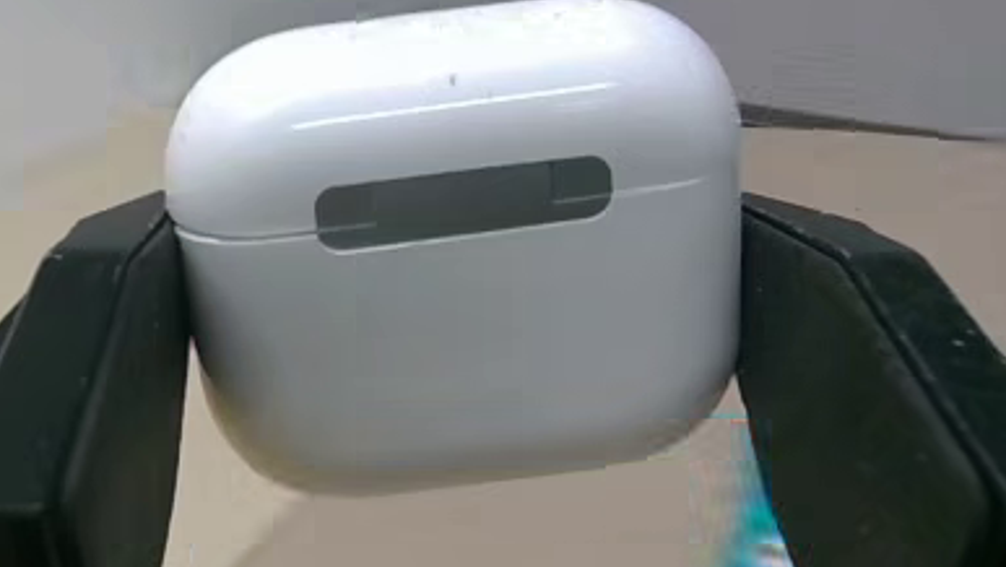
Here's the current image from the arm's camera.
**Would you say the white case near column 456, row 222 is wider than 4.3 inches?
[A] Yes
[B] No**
[B]

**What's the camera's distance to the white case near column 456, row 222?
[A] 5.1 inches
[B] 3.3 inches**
[B]

